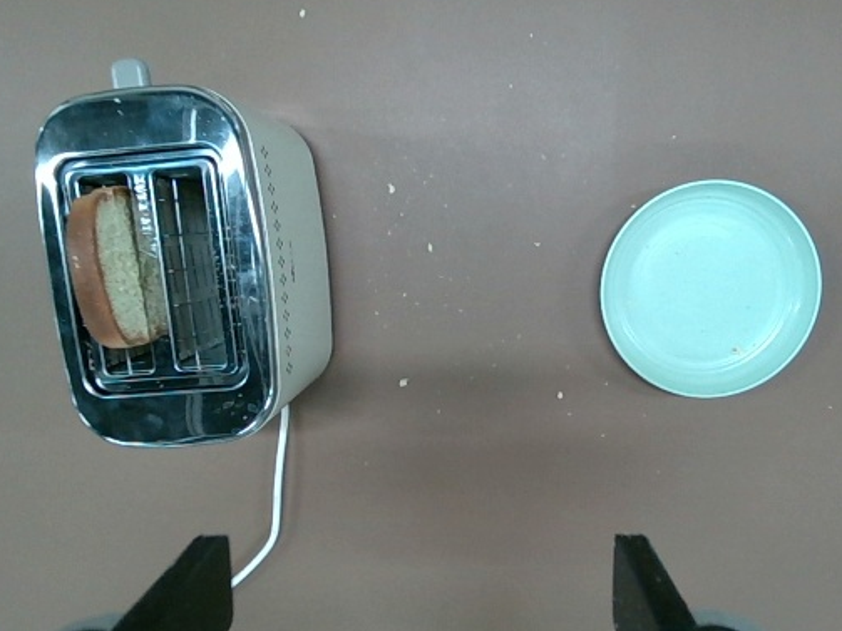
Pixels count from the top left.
[request] Find the offset of the toaster at [216, 174] from the fingertip point, expressed in the gripper frame.
[reply] left by 155 mm, up by 124 mm, forward by 276 mm
[request] how far in front of the tool tip is the bread slice at [116, 275], along the approach
[reply] 249 mm
[request] In this camera frame, is the bread slice at [116, 275] above or below where the gripper is pointing, i.e. should it move up or down?
[reply] up
[request] lateral offset of the bread slice at [116, 275] from the gripper fingers?
[reply] left by 211 mm
